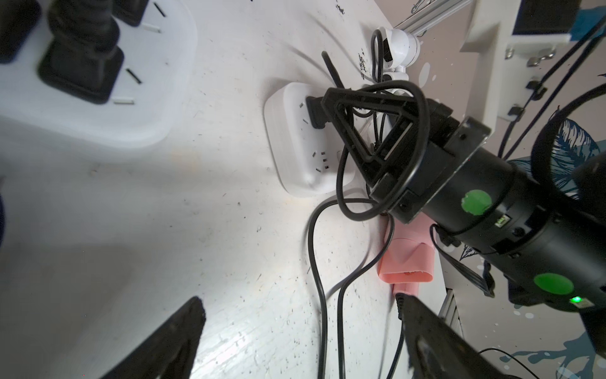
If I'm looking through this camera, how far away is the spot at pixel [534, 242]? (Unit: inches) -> About 4.8 inches
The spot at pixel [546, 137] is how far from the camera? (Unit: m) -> About 0.128 metres
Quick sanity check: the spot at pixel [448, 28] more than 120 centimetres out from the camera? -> No
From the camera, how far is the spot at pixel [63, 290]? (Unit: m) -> About 0.091 metres
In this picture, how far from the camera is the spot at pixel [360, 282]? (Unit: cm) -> About 26.1 centimetres
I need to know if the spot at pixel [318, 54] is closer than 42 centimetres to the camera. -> Yes
